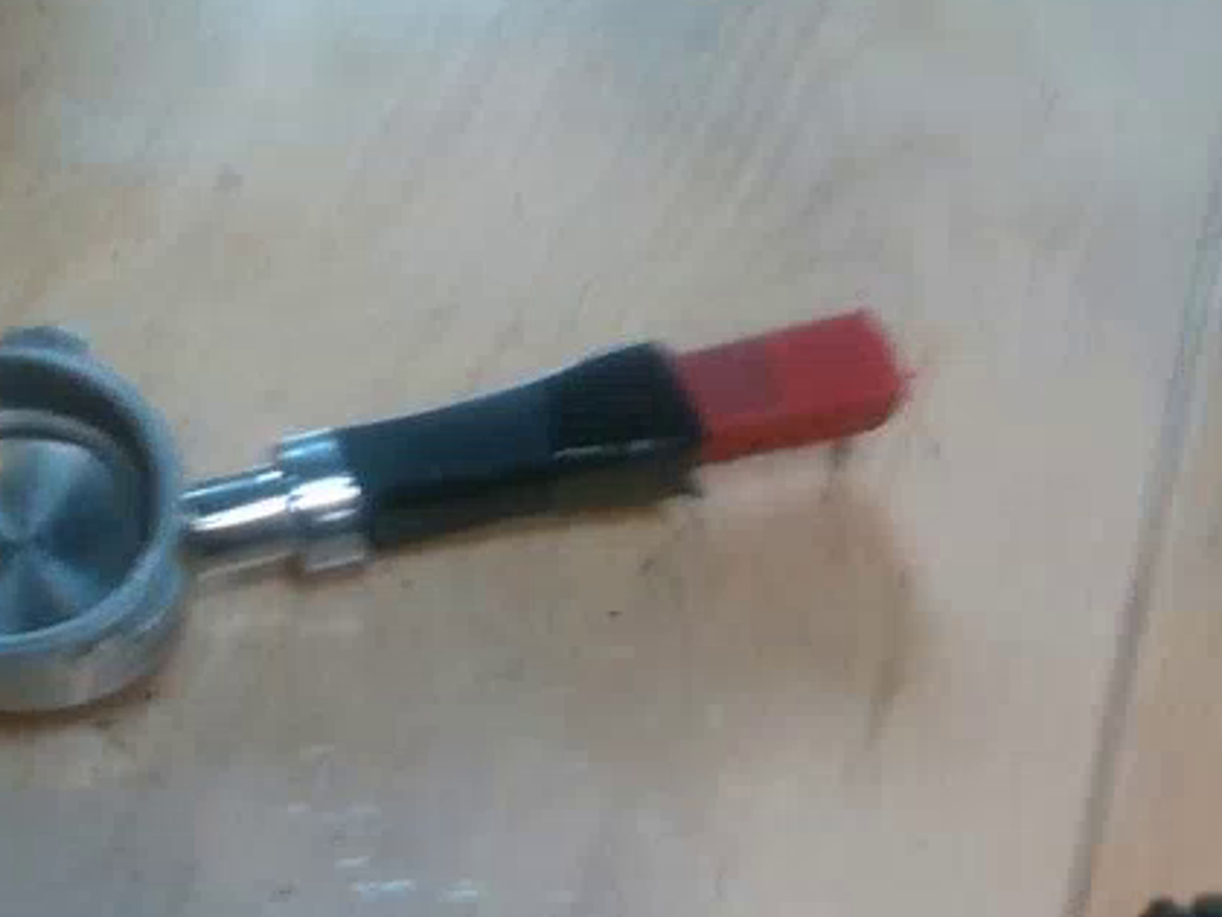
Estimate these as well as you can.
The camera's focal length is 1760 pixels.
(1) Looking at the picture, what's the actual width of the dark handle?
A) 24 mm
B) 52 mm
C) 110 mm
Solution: A) 24 mm
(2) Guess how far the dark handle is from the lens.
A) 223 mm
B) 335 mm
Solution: B) 335 mm
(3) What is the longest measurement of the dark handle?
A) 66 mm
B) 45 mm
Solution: A) 66 mm
